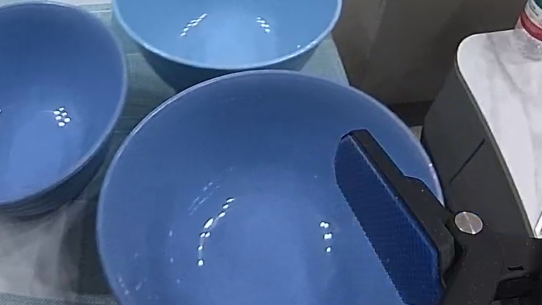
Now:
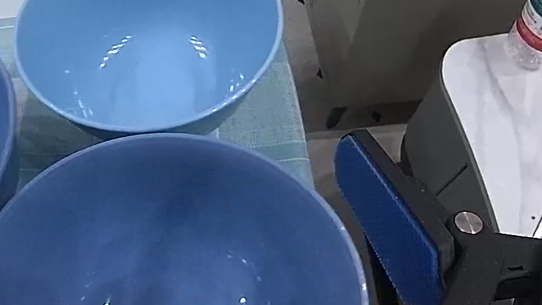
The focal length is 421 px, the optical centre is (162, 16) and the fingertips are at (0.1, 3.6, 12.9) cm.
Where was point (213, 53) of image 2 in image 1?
[274, 28]
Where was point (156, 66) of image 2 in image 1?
[223, 41]
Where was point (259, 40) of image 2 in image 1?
[321, 9]
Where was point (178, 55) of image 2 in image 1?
[243, 31]
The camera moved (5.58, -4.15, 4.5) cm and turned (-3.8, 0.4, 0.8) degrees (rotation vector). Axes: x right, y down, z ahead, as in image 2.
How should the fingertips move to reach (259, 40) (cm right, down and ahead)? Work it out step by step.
In image 1: (321, 9)
Lens distortion: small
With the camera's turn undone = (321, 9) rotated by (3.8, -0.4, -0.8) degrees = (318, -21)
Parallax in y = -21 - 40 = -61 px
Pixels from centre = -21 - 16 = -37 px
Depth = (focal length * move down - pixels from centre * move ahead) / parallax = (421 * (-4.15) - (-37) * 4.5) / (-61) = (-1747.15 - (-166.5)) / (-61) = -1580.65 / (-61) = 25.9 cm
Right of the camera = (x - centre x) * depth / focal length = (259 - 162) * 25.9 / 421 = 6.0 cm
Down from the camera = (y - centre y) * depth / focal length = (40 - 16) * 25.9 / 421 = 1.5 cm
From the fingertips = (right, down, depth) - fingertips = (6.0, 1.5, 25.9) - (0.1, 3.6, 12.9) = (5.9, -2.1, 13.0) cm
Between the fingers? no
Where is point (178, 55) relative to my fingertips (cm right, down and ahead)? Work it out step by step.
In image 1: (243, 31)
Lens distortion: small
With the camera's turn undone = (243, 31) rotated by (3.8, -0.4, -0.8) degrees = (240, 2)
Parallax in x = 240 - 178 = 62 px
Pixels from centre = 240 - 162 = 78 px
Depth = (focal length * move right - pixels from centre * move ahead) / parallax = (421 * 5.58 - 78 * 4.5) / 62 = (2349.18 - 351) / 62 = 1998.18 / 62 = 32.2 cm
Right of the camera = (x - centre x) * depth / focal length = (178 - 162) * 32.2 / 421 = 1.2 cm
Down from the camera = (y - centre y) * depth / focal length = (55 - 16) * 32.2 / 421 = 3.0 cm
From the fingertips = (right, down, depth) - fingertips = (1.2, 3.0, 32.2) - (0.1, 3.6, 12.9) = (1.1, -0.6, 19.3) cm
Between the fingers? no
